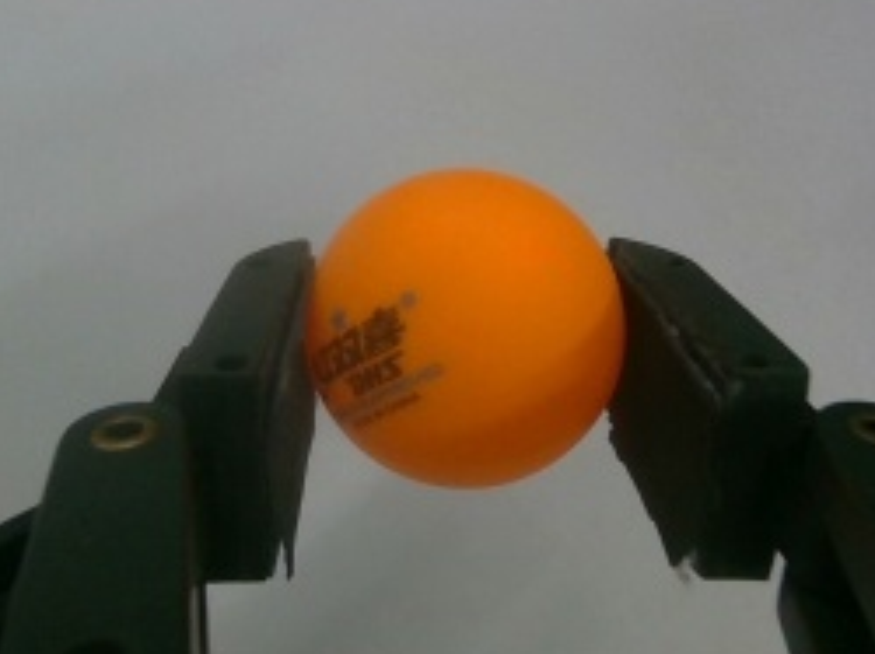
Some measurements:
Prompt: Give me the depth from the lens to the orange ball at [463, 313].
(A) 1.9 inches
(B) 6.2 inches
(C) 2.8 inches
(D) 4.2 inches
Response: (C) 2.8 inches

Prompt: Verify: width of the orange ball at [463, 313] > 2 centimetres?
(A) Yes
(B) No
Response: (A) Yes

